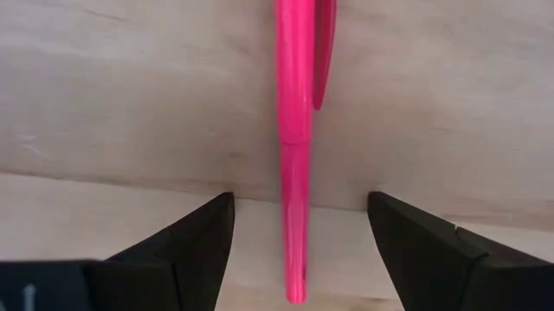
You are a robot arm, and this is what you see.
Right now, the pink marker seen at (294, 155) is 25 millimeters from the gripper tips.
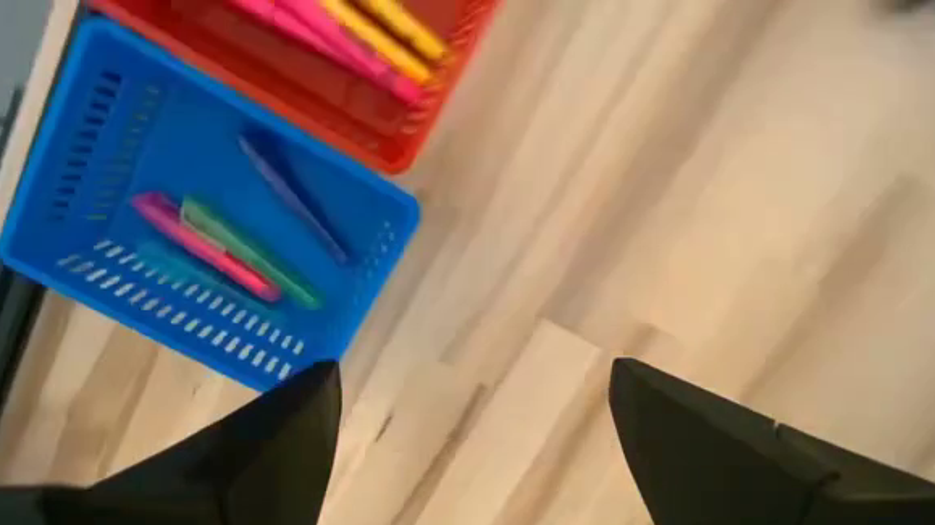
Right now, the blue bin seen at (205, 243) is 206 millimeters from the gripper tips.
